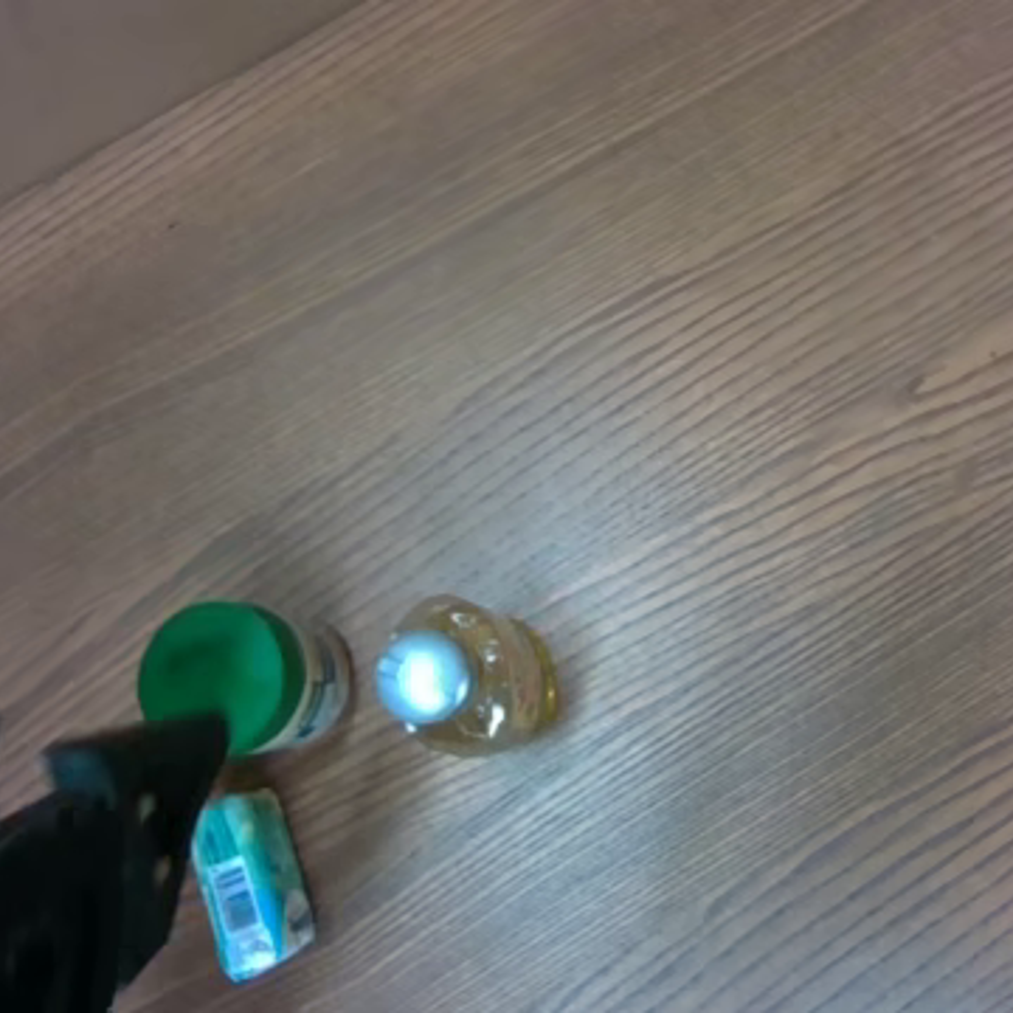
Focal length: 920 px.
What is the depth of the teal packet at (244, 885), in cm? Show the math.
True size ≈ 4.3 cm
Endpoints: (204, 897), (299, 869)
Size in pixels = sqrt((299 - 204)^2 + (897 - 869)^2) = 99 px
Depth = focal length * true size / size in pixels = 920 * 4.3 / 99 = 40.0 cm
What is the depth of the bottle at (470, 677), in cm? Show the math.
True size ≈ 6.0 cm
Endpoints: (445, 748), (494, 614)
Size in pixels = sqrt((494 - 445)^2 + (748 - 614)^2) = 143 px
Depth = focal length * true size / size in pixels = 920 * 6.0 / 143 = 38.6 cm
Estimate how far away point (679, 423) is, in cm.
47.8
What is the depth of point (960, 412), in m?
0.467
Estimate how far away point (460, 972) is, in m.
0.432
